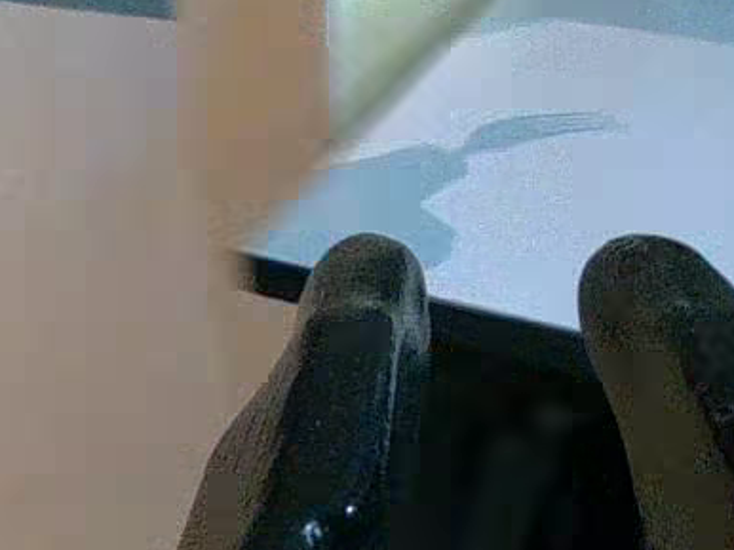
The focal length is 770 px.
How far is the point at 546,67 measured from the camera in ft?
1.30

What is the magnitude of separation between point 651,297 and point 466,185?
21.8cm

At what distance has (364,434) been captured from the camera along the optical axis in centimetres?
6.5

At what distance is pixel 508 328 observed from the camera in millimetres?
225

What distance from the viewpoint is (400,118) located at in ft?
1.13

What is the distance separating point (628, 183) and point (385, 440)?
0.25m

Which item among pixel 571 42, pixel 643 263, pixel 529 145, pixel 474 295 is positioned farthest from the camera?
pixel 571 42

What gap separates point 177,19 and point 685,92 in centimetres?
26.9

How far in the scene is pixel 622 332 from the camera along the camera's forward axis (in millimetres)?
87

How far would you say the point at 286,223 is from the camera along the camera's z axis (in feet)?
0.91

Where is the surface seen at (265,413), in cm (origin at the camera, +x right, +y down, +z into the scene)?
(-0.9, 1.2, 7.0)

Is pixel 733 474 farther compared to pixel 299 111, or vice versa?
pixel 299 111

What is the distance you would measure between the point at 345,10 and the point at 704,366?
354 mm

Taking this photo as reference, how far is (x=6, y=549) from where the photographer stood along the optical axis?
0.93m

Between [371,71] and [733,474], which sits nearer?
[733,474]

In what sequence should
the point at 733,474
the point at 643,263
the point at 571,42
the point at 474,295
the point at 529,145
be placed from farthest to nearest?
the point at 571,42 → the point at 529,145 → the point at 474,295 → the point at 643,263 → the point at 733,474

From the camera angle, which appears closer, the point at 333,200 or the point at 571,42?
the point at 333,200

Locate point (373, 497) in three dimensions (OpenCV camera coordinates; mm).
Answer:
(1, 17, 62)

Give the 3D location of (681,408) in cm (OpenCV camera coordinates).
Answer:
(2.9, 1.2, 6.8)

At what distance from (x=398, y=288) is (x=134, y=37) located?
39.9cm

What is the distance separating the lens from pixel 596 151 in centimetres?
31.6

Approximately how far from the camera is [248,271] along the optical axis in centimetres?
26.4
